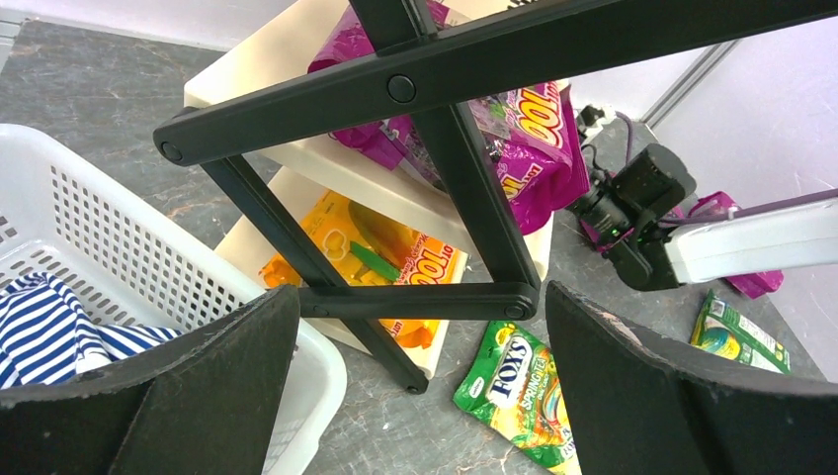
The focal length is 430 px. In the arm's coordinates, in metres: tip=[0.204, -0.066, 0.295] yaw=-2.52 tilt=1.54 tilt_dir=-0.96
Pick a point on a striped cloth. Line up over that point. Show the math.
Striped cloth: at (50, 328)
Spot straight below the gripper: (332, 425)
Gap right in the picture ~ -0.204 m
Gap up in the picture ~ 0.061 m
Picture right, in the arm's axes = (cos(yaw), sin(yaw)) = (cos(-2.52), sin(-2.52)) = (-0.813, -0.582)
Picture up, in the arm's axes = (-sin(yaw), cos(yaw)) = (0.582, -0.813)
Move = gap right * picture right + gap up * picture up = -0.204 * (-0.813, -0.582) + 0.061 * (0.582, -0.813) = (0.201, 0.069) m
New position = tip + move = (0.204, -0.066) + (0.201, 0.069) = (0.405, 0.003) m
Length of the move = sqrt(0.201**2 + 0.069**2) = 0.213 m
Lined up already (within 0.02 m)? 0.213 >= 0.02, so no
